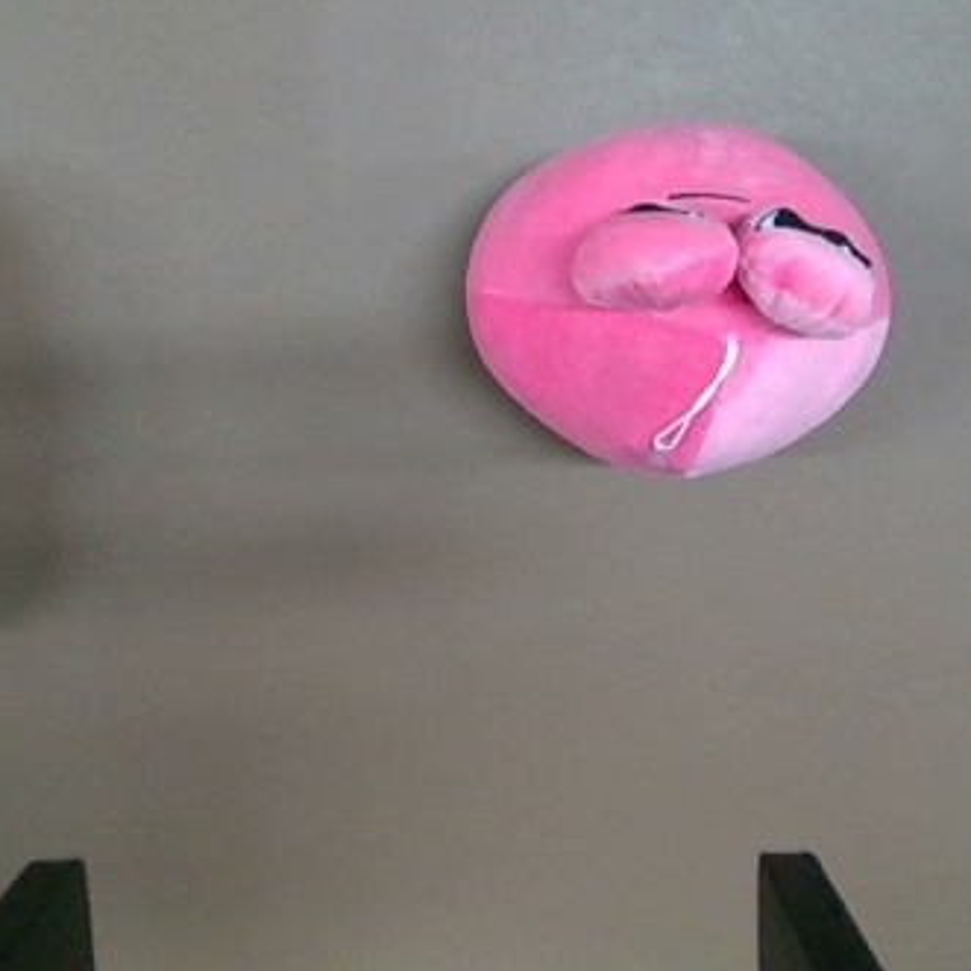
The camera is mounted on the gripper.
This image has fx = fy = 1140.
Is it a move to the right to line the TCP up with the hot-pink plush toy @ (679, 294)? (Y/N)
Y.
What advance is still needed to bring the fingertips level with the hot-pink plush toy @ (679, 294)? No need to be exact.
Approximately 25 cm.
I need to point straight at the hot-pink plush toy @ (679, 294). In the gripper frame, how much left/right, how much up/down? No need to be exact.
8 cm to the right and 9 cm up.
